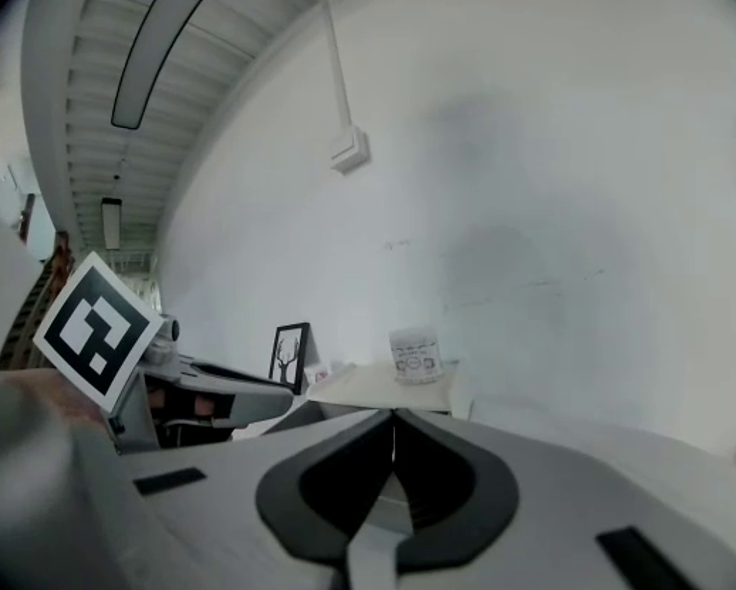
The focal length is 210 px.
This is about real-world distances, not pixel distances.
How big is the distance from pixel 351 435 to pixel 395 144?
1.718 feet

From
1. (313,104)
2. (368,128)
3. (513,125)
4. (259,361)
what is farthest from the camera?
(259,361)

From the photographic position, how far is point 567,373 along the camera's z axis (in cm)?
27.3

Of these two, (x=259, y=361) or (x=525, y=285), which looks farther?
(x=259, y=361)

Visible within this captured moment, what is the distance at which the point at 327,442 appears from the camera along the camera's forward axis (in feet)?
0.23

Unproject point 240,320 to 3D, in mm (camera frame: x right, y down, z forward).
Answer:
(-535, 105, 845)

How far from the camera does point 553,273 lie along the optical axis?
0.28 meters

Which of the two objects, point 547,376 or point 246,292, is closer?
point 547,376

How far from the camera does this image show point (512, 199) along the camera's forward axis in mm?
309

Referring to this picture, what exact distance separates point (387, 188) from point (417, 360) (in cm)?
35.9

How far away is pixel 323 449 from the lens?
6.5 cm

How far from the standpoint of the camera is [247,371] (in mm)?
861

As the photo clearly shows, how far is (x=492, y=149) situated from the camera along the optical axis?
12.39 inches

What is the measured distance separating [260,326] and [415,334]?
25.80 inches

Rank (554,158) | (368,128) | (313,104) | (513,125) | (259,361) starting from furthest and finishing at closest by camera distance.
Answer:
(259,361) → (313,104) → (368,128) → (513,125) → (554,158)

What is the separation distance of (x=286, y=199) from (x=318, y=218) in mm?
170

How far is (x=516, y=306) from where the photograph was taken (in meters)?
0.32

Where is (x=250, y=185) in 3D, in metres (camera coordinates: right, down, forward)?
(-0.464, -0.424, 0.749)

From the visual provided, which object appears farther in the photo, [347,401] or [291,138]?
[291,138]

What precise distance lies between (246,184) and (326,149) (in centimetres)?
44.8

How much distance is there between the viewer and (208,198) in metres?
1.02

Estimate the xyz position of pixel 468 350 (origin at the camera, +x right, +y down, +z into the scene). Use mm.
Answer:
(190, 107, 375)

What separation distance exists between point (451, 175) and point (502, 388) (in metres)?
0.42
